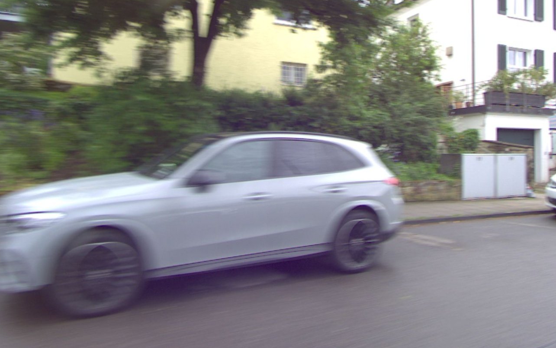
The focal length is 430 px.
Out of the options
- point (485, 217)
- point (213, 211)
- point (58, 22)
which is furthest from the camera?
point (485, 217)

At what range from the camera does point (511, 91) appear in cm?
1678

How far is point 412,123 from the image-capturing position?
12547mm

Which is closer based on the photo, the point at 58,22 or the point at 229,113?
the point at 58,22

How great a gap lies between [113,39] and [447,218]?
11708 millimetres

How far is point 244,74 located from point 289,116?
200 inches

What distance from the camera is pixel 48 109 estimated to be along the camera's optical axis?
888 centimetres

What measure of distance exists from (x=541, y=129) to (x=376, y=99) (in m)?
8.50

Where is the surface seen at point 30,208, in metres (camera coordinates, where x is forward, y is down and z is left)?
(3.73, 0.27, 2.10)

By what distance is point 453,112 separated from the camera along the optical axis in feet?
57.7

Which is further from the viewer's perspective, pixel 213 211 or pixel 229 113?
pixel 229 113

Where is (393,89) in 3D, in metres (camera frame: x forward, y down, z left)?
(14.69, -2.86, -4.09)

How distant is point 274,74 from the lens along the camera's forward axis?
16660 mm

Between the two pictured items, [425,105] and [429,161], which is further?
[425,105]

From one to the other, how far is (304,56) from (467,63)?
30.3ft

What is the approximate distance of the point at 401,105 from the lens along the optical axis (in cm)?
1218

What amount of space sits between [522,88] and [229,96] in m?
12.5

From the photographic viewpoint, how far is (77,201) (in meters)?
3.72

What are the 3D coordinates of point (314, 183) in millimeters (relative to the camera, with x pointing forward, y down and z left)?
(4831, 96, -421)

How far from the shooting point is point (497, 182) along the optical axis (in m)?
12.4

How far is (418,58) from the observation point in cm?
1566

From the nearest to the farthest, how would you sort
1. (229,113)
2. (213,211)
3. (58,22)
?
(213,211)
(58,22)
(229,113)

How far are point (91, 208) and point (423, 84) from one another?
1273 cm
